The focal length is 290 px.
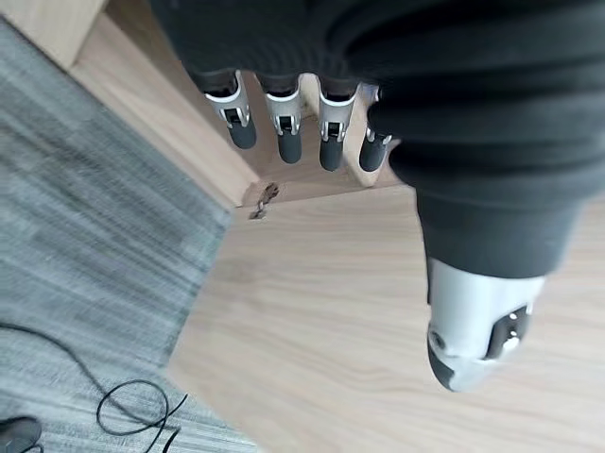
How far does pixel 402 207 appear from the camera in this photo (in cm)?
46.2

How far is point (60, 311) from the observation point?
0.54 m

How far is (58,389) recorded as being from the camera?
0.54 meters

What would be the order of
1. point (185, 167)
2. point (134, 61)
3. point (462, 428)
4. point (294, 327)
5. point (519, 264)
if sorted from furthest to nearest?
1. point (185, 167)
2. point (134, 61)
3. point (294, 327)
4. point (462, 428)
5. point (519, 264)

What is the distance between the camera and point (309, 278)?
0.51m

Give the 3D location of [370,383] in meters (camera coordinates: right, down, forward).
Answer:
(0.078, 0.180, 0.378)

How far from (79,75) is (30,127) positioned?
126 millimetres

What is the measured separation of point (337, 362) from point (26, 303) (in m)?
0.54

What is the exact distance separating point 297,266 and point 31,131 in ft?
1.71

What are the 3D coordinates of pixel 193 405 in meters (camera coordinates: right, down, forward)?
(-0.289, 0.405, 0.737)

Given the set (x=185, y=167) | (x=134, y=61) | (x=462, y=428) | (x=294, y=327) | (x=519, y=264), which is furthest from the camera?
(x=185, y=167)

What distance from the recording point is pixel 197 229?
2.419 feet

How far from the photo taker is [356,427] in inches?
14.40

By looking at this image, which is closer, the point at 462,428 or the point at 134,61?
the point at 462,428

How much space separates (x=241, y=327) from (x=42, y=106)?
53.3 centimetres

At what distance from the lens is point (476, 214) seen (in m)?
0.06

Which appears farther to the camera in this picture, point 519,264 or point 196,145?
point 196,145

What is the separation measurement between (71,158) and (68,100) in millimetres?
107

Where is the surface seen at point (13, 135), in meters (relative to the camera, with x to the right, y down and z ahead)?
(-0.499, -0.182, 0.494)

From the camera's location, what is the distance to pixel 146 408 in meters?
0.66

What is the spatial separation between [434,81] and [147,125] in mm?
678

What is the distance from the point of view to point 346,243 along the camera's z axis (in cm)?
49.7

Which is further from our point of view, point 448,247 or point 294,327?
point 294,327
